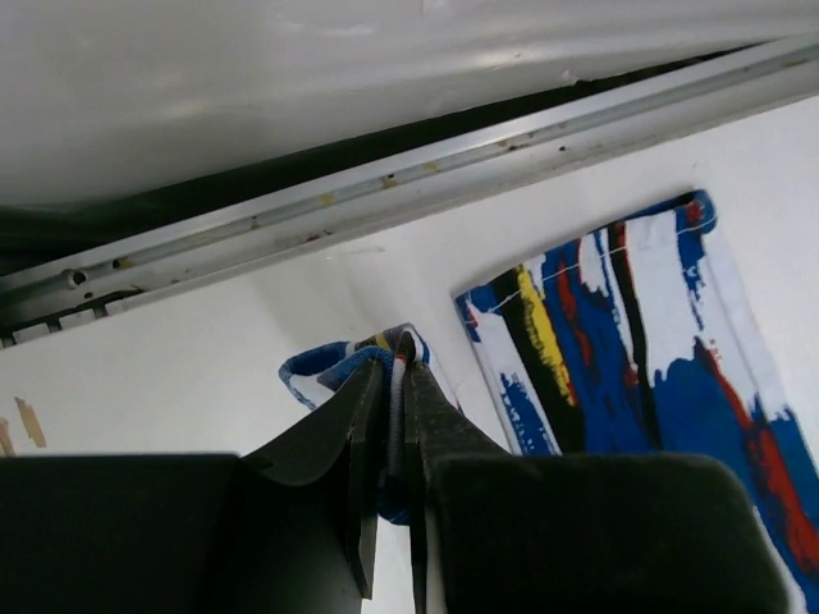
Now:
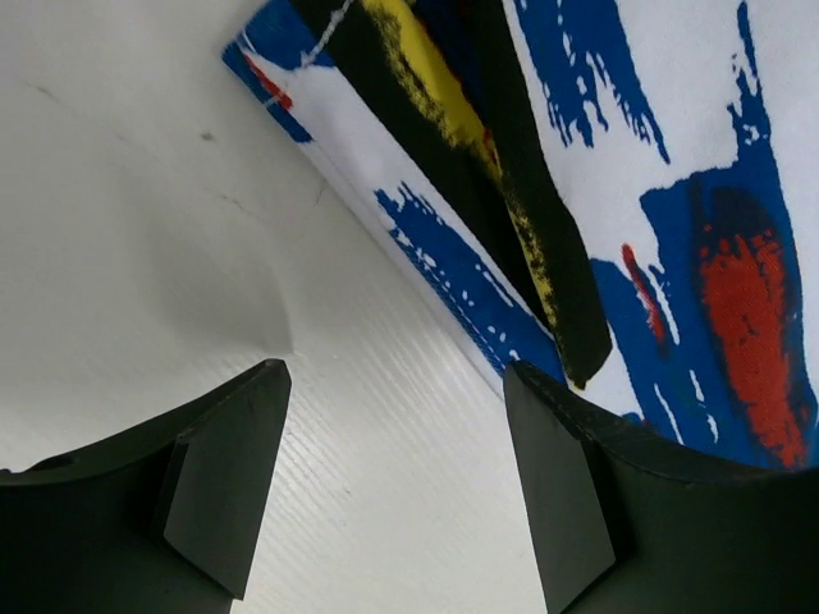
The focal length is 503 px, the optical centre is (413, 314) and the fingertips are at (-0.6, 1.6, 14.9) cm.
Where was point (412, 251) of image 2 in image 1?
[509, 408]
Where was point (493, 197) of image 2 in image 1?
[557, 394]
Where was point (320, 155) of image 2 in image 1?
[481, 349]
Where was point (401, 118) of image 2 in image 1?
[523, 344]
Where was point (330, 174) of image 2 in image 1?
[482, 359]
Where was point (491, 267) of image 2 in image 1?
[548, 432]
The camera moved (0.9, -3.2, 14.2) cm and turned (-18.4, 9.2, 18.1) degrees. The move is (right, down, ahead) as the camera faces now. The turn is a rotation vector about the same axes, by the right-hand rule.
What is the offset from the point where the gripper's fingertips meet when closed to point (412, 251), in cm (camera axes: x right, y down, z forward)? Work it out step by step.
In image 1: (509, 408)
Lens distortion: small, but there's too little parallax to triangulate reliably
Depth ~ 15.0 cm
Right of the camera = (x - centre x) * depth / focal length = (412 - 413) * 15.0 / 503 = 0.0 cm
Down from the camera = (y - centre y) * depth / focal length = (251 - 314) * 15.0 / 503 = -1.9 cm
Offset = (right, down, depth) - fingertips = (0.0, -1.9, 15.0) - (-0.6, 1.6, 14.9) = (0.6, -3.5, 0.1) cm
Between the fingers? no
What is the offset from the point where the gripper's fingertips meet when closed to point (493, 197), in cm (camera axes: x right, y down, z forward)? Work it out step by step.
In image 1: (557, 394)
Lens distortion: small, but there's too little parallax to triangulate reliably
Depth ~ 14.6 cm
Right of the camera = (x - centre x) * depth / focal length = (493 - 413) * 14.6 / 503 = 2.3 cm
Down from the camera = (y - centre y) * depth / focal length = (197 - 314) * 14.6 / 503 = -3.4 cm
Offset = (right, down, depth) - fingertips = (2.3, -3.4, 14.6) - (-0.6, 1.6, 14.9) = (2.9, -5.0, -0.3) cm
Between the fingers? no
